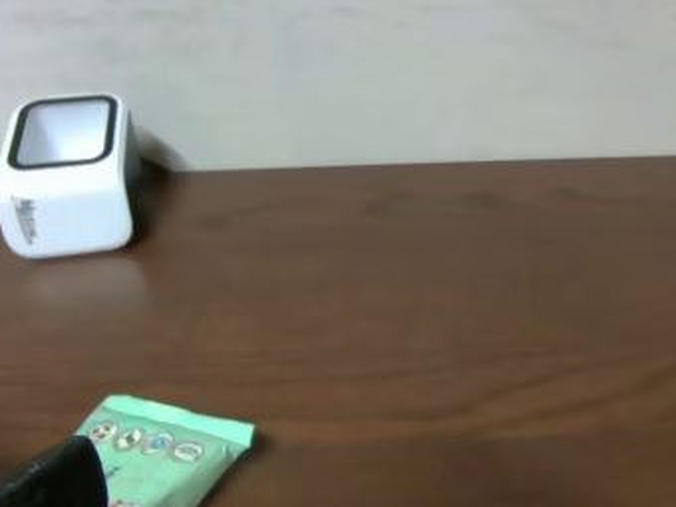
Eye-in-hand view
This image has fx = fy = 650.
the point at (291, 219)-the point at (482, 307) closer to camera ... The point at (482, 307).
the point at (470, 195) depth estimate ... 542 mm.
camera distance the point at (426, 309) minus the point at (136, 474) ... 129 mm.
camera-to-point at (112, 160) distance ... 491 mm.
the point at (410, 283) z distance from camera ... 435 mm.
